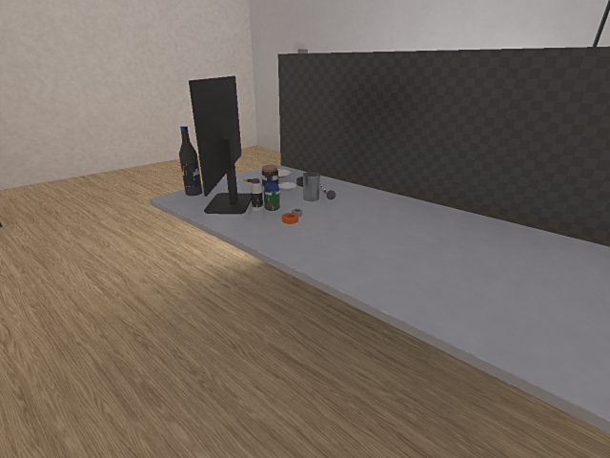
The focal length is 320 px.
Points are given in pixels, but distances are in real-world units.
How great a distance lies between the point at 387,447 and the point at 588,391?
77.7cm

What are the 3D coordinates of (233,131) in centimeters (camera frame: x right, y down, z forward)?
(-31.3, -42.6, 140.3)

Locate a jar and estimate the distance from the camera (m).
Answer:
[270, 175], 1.543 m

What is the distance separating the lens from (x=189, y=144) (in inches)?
54.94

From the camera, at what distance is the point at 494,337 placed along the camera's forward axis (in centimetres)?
71.4

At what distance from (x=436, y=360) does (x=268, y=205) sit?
1.059 meters

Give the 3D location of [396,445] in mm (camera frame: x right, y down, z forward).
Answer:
(330, 782, 1166)

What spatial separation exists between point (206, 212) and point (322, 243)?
0.516 meters

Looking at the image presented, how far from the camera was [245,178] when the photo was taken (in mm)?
1706

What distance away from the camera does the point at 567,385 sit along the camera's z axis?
0.605 m

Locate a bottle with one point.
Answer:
(256,196)

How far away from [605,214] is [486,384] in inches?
32.10

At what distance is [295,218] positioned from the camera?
1.223 m

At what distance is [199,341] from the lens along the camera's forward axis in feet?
5.245

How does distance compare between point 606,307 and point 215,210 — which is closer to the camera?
point 606,307

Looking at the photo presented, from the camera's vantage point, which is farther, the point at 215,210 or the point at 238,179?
the point at 238,179

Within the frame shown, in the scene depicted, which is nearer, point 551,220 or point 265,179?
point 551,220

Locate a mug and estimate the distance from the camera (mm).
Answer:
(311, 186), 1394 mm

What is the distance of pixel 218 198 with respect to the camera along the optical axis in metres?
1.417

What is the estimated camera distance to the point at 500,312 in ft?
2.581
